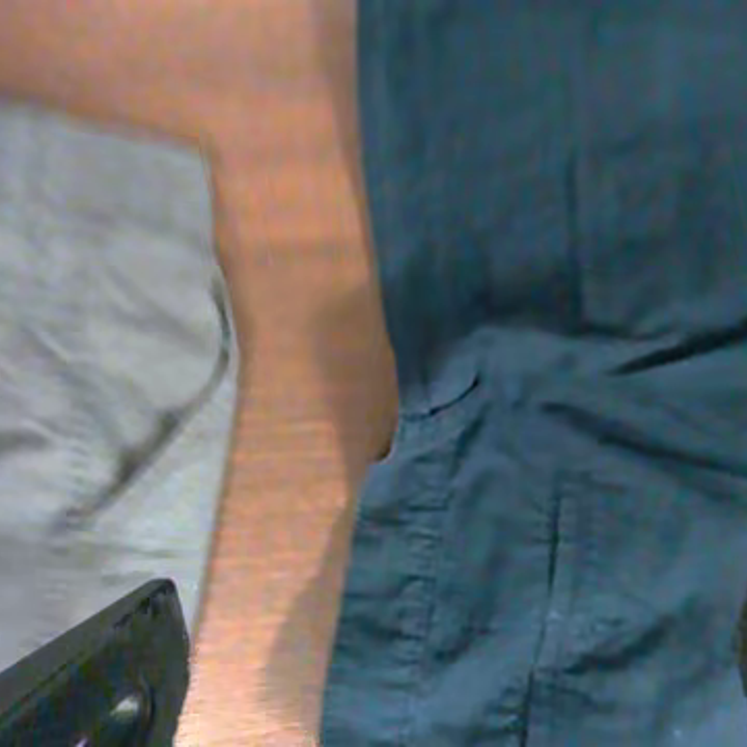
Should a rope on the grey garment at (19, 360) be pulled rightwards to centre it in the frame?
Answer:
Yes
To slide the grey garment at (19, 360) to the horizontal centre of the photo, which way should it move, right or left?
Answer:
Right
